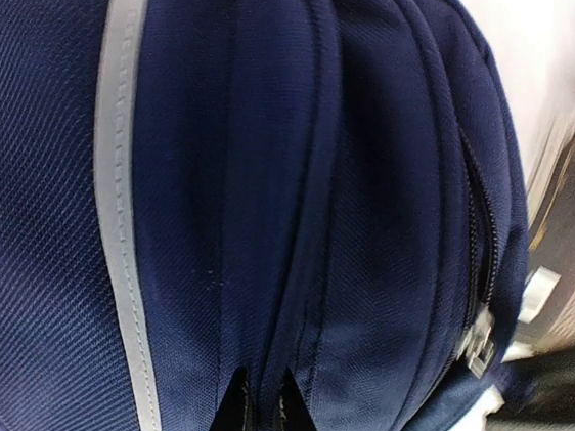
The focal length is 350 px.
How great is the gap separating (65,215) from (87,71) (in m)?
0.037

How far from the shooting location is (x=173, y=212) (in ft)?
0.265

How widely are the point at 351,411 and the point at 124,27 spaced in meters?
0.126

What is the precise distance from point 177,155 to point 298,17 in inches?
1.88

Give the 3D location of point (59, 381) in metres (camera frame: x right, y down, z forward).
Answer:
(-0.068, 0.051, 0.082)

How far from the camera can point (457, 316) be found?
0.302 feet

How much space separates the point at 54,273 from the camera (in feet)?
0.255

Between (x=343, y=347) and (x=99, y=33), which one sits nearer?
(x=99, y=33)

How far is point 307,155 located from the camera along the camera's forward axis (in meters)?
0.082

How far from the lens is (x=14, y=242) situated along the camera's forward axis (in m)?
0.074

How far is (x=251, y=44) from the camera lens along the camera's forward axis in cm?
8.0

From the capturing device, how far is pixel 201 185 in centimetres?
8.2

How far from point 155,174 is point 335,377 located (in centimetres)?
7.4

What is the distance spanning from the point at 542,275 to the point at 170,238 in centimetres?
21.8

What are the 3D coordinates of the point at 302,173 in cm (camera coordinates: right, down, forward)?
(0.4, -1.0, 8.2)

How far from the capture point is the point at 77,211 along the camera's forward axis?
0.252 feet

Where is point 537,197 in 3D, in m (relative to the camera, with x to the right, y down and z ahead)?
(0.147, -0.009, 0.169)

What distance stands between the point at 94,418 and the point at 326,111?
11.2cm

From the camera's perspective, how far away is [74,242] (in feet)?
0.255
